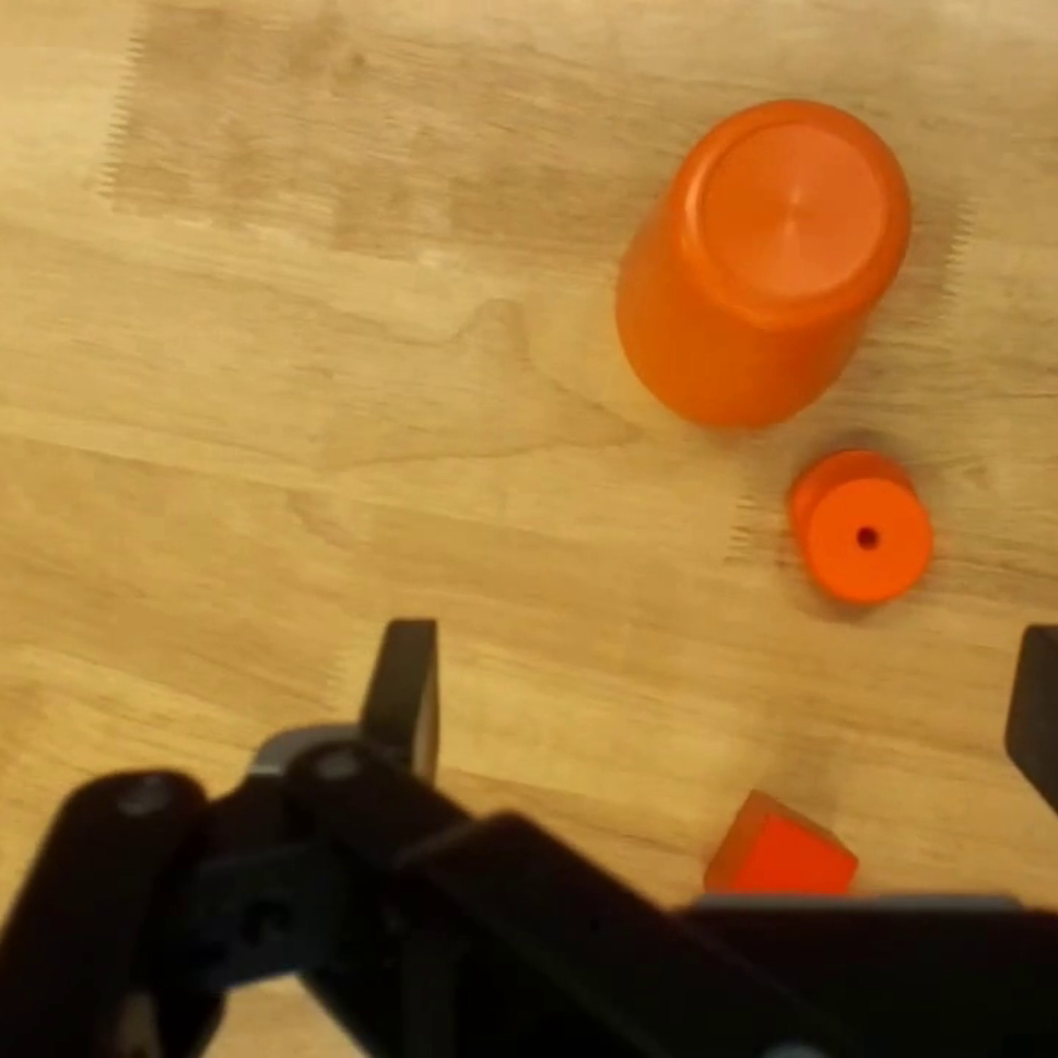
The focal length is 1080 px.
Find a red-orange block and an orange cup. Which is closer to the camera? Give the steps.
Red-orange block: pixel (782, 854), depth: about 29.3 cm
Orange cup: pixel (761, 259), depth: about 25.2 cm
Depths: 25.2 < 29.3
Closer to the camera: orange cup
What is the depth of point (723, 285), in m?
0.25
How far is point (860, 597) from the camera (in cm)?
30.9
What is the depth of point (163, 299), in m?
0.34
